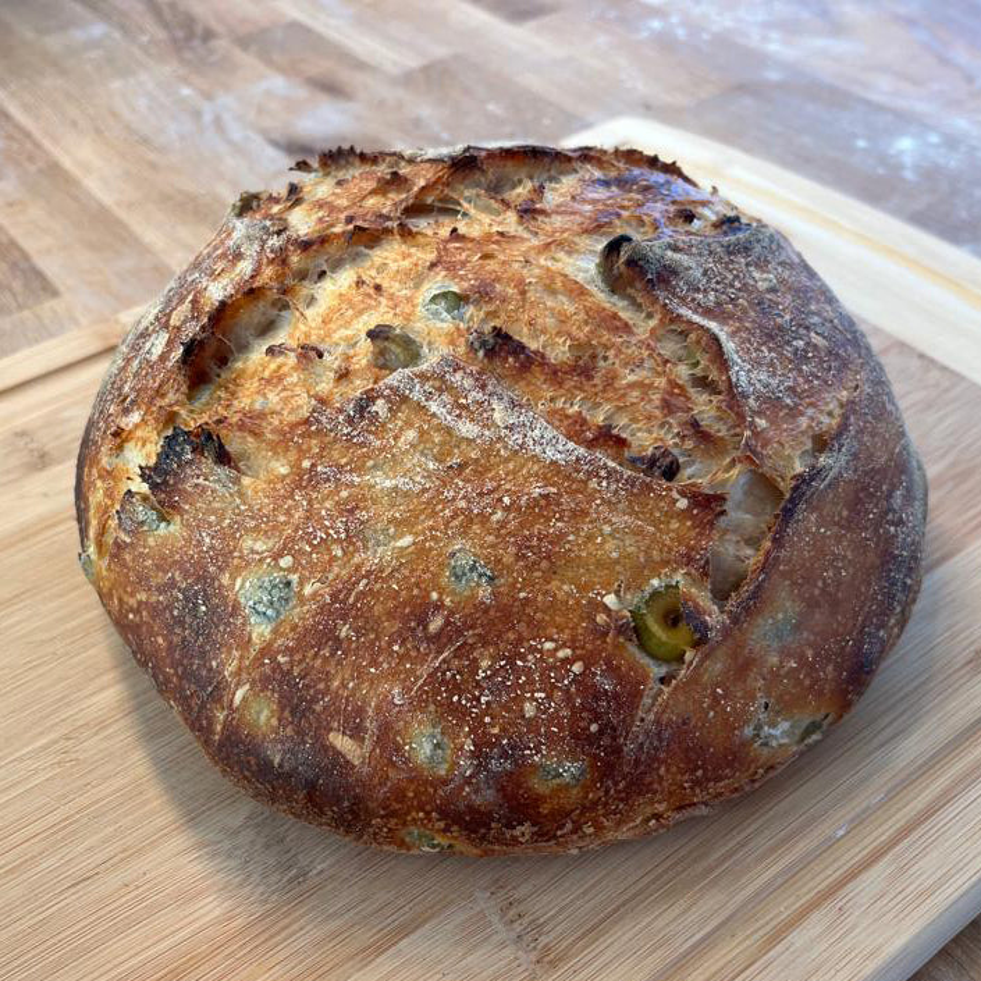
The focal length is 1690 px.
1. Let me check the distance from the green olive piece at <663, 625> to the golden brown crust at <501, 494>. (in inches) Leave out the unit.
2.1
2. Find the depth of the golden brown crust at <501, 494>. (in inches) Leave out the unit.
16.9
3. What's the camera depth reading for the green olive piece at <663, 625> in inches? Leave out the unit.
16.7
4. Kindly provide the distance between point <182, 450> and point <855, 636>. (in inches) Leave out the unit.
7.3
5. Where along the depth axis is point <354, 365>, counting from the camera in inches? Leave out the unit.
17.9
